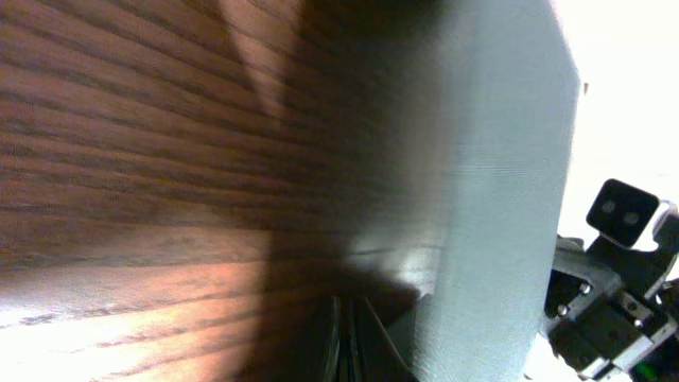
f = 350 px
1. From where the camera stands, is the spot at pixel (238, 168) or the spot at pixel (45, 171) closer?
spot at pixel (45, 171)
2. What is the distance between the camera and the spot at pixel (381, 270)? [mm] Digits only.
204
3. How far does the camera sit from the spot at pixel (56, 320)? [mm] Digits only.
75
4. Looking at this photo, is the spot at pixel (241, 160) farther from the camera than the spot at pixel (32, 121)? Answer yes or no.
yes
